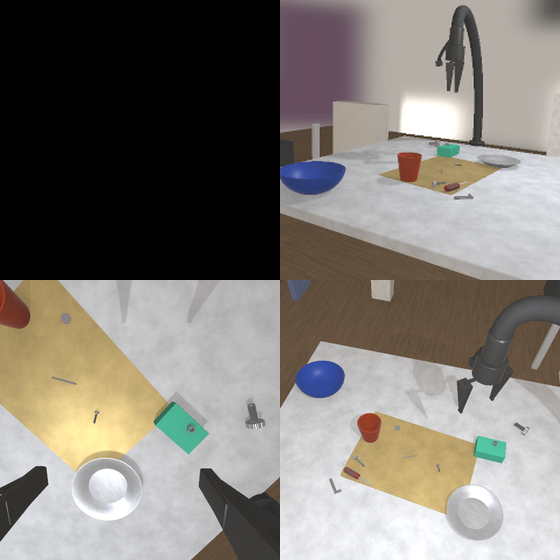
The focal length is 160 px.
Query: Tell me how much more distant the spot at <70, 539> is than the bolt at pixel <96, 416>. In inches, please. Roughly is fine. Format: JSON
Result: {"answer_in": 3}
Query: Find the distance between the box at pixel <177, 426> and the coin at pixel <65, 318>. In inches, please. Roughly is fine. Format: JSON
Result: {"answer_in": 14}
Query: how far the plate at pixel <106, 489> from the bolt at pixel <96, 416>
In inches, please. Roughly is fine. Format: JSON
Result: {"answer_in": 8}
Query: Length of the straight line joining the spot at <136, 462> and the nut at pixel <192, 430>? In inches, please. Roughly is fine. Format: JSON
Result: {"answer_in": 7}
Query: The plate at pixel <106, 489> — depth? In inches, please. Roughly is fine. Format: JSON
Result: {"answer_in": 17}
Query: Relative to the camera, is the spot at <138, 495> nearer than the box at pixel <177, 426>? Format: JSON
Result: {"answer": false}
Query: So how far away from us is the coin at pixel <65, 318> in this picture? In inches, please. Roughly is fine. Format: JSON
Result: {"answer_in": 14}
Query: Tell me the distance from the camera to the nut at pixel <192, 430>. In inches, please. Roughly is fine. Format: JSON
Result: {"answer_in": 14}
